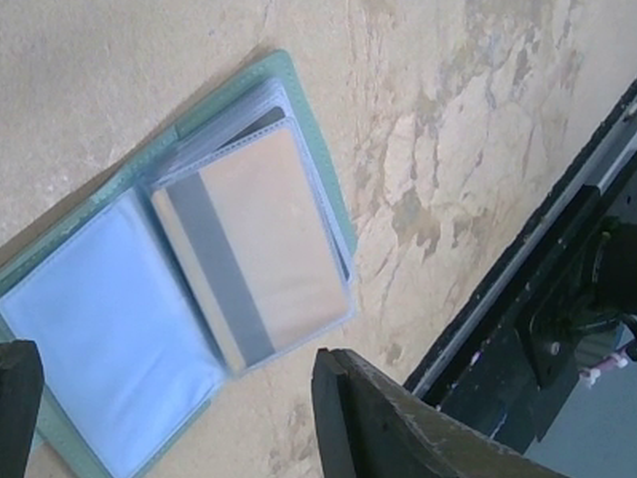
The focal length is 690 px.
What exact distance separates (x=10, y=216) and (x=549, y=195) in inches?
14.67

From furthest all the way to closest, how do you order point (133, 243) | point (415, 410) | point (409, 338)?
point (409, 338)
point (133, 243)
point (415, 410)

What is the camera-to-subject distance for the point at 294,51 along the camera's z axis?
28.6 centimetres

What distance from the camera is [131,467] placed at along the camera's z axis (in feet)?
0.820

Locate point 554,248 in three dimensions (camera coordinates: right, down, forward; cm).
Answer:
(15.4, 0.7, 48.6)

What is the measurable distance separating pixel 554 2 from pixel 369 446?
0.397 metres

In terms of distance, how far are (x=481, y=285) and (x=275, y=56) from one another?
0.736 ft

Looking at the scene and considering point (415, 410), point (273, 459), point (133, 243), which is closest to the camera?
point (415, 410)

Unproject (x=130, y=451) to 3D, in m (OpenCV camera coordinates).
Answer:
(-0.070, 0.079, 0.248)

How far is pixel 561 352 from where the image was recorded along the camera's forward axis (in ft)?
1.664

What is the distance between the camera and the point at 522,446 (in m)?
0.502

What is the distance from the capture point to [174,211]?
23.5cm

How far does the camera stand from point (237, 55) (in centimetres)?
26.3

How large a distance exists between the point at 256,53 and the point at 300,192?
6.0 centimetres

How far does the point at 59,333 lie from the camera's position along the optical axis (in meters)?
0.216

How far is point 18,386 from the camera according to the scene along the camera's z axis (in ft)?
0.411

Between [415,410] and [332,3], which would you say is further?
[332,3]

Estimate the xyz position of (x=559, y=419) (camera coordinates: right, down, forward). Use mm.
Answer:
(176, 134, 543)

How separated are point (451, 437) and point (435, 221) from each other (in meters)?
0.296

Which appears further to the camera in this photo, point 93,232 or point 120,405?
point 120,405

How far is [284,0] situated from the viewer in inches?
10.89

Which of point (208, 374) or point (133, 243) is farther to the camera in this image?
point (208, 374)

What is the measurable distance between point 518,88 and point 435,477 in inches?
14.87
